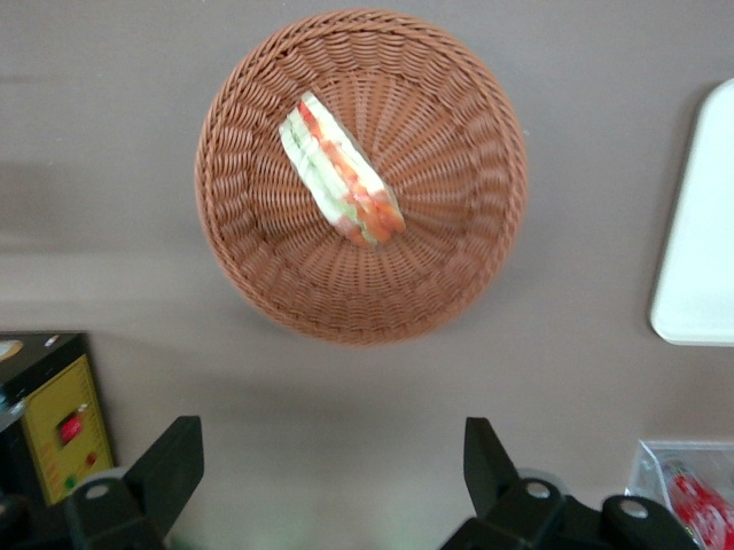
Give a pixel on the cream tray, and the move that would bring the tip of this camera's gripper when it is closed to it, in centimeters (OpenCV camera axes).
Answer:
(700, 253), offset (35.4, -8.1, 29.4)

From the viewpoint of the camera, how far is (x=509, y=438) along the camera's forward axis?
0.54m

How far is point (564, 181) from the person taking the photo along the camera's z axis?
0.44 m

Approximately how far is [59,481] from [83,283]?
0.664 feet

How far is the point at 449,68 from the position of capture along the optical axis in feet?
1.21

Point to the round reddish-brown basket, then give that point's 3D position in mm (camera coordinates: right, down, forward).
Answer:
(231,229), at (-131, -48, 419)

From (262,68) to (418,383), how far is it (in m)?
0.36

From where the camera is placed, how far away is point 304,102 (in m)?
0.39

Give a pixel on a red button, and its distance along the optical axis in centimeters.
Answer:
(73,427), 46.9 centimeters

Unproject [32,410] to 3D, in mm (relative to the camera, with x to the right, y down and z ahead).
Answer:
(-316, 121, 414)

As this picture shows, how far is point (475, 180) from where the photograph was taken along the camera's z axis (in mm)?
424

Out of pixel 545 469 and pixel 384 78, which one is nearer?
pixel 384 78

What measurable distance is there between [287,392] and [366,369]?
3.85 inches

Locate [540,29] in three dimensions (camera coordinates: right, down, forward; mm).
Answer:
(154, -227, 398)

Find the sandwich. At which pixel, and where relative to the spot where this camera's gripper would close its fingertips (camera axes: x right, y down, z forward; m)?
[341,172], offset (-0.009, -0.134, 0.169)

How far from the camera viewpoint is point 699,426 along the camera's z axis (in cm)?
52.6

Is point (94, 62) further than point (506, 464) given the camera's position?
Yes

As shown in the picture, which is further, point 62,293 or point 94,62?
point 62,293

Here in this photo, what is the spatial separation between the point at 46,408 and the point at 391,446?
36.7 cm

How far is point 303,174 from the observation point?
0.36m

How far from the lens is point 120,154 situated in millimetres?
438
